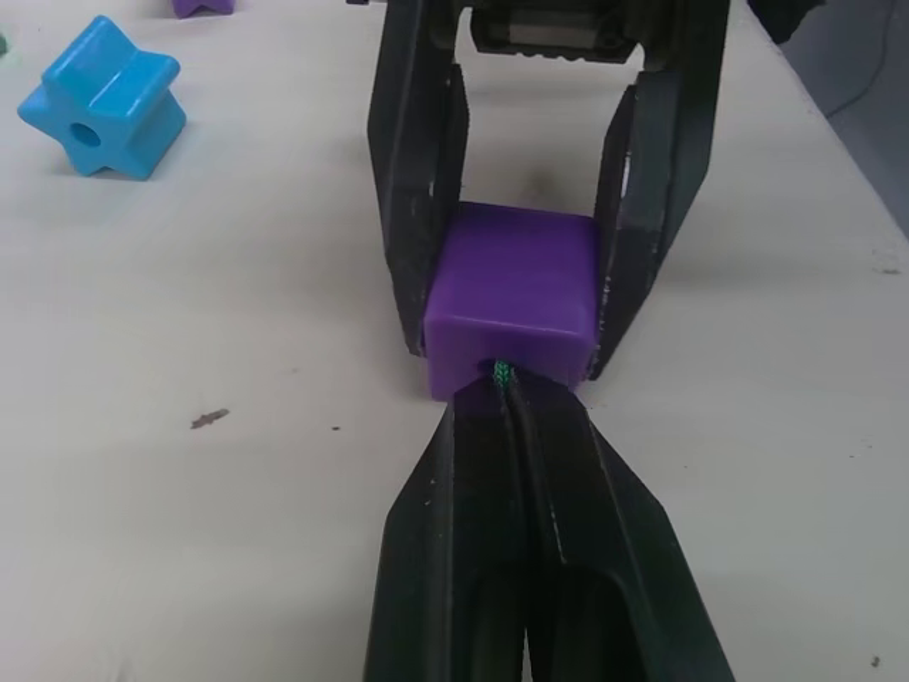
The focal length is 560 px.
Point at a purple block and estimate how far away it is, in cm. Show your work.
Location: (513, 299)
Edges: (429, 301), (595, 301)
Apparent size = 595 - 429 = 166 px
True size ≈ 2.8 cm
Depth = focal length × true size / apparent size = 560 × 2.8 / 166 = 9.4 cm
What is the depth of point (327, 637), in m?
0.088
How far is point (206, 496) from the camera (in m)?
0.102
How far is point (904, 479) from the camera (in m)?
0.102
